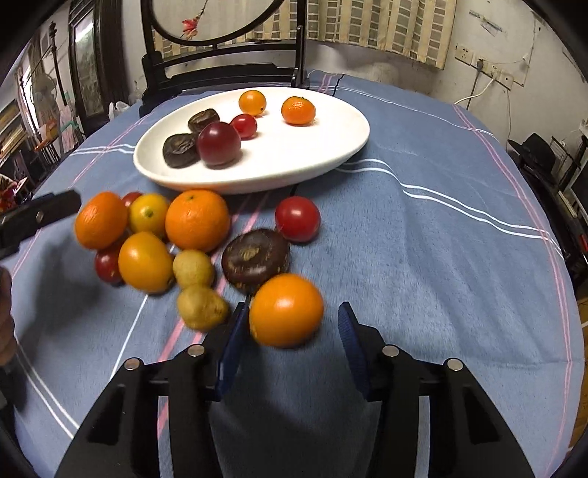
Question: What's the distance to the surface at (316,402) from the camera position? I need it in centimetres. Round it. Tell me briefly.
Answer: The depth is 10cm.

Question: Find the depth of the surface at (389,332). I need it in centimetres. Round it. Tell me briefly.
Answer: That's 12cm.

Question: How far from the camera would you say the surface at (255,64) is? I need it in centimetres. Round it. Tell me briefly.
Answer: Around 32cm.

